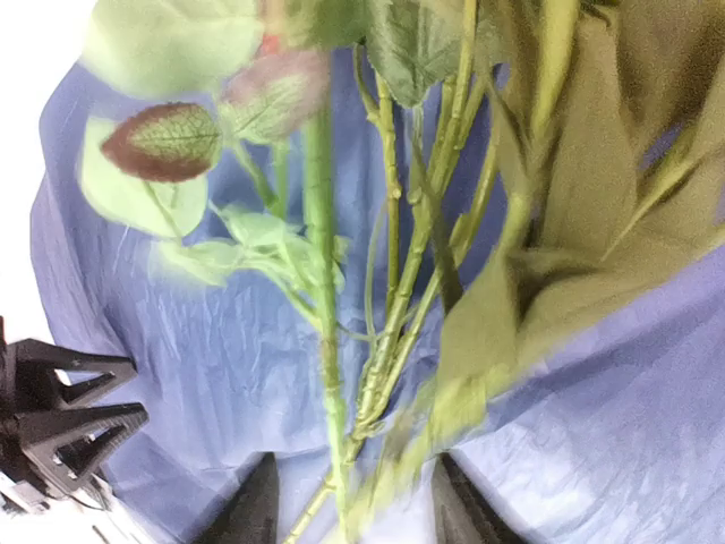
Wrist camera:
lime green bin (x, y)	lime green bin not visible
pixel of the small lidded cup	can't see any small lidded cup
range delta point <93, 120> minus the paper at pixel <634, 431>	97 mm
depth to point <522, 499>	113 mm
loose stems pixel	<391, 330>
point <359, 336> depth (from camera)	128 mm
